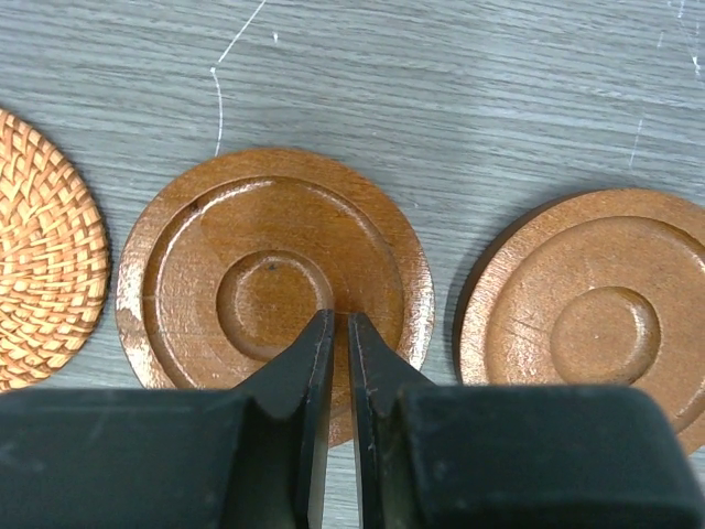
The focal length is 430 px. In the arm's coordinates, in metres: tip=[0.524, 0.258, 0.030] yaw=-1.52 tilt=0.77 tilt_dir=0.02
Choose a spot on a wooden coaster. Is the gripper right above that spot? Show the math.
Wooden coaster: at (266, 237)
Spot straight below the gripper: (340, 319)
Gap right in the picture ≈ -0.025 m
Gap up in the picture ≈ 0.029 m
Picture right, in the arm's axes = (cos(yaw), sin(yaw)) = (cos(-1.52), sin(-1.52)) = (0.051, -0.999)
Picture up, in the arm's axes = (-sin(yaw), cos(yaw)) = (0.999, 0.051)
Move = gap right * picture right + gap up * picture up = -0.025 * (0.051, -0.999) + 0.029 * (0.999, 0.051) = (0.028, 0.026) m
New position = tip + move = (0.524, 0.258) + (0.028, 0.026) = (0.552, 0.284) m
Distance to move = sqrt(0.028^2 + 0.026^2) = 0.038 m
Lined up (within 0.02 m)? 0.038 >= 0.02, so no
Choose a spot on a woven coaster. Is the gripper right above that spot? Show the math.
Woven coaster: at (52, 254)
Spot straight below the gripper: (340, 319)
Gap right in the picture ≈ -0.099 m
Gap up in the picture ≈ 0.024 m
Picture right, in the arm's axes = (cos(yaw), sin(yaw)) = (cos(-1.52), sin(-1.52)) = (0.051, -0.999)
Picture up, in the arm's axes = (-sin(yaw), cos(yaw)) = (0.999, 0.051)
Move = gap right * picture right + gap up * picture up = -0.099 * (0.051, -0.999) + 0.024 * (0.999, 0.051) = (0.019, 0.100) m
New position = tip + move = (0.524, 0.258) + (0.019, 0.100) = (0.543, 0.358) m
Distance to move = sqrt(0.019^2 + 0.100^2) = 0.102 m
Lined up (within 0.02 m)? 0.102 >= 0.02, so no
